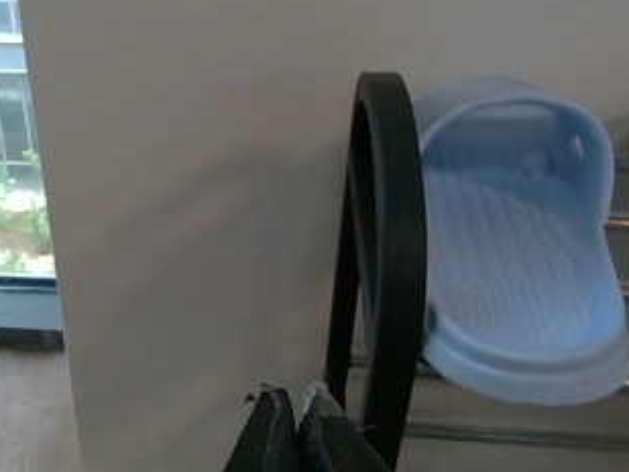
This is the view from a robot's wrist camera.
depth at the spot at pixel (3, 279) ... 1.06 m.
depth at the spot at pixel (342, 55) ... 0.46 m.
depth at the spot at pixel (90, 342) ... 0.58 m.
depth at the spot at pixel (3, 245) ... 1.05 m.
